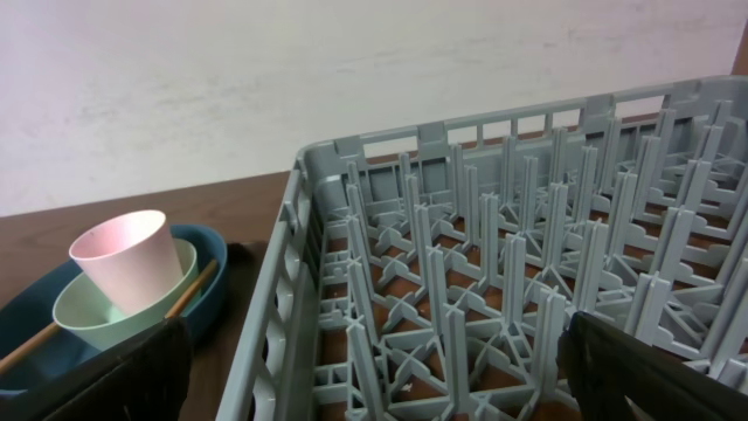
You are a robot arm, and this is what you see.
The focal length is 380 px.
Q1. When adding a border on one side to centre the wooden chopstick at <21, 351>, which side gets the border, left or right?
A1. left

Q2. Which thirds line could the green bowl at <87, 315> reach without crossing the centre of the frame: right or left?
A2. left

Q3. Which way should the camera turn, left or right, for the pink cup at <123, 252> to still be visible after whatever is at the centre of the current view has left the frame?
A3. left

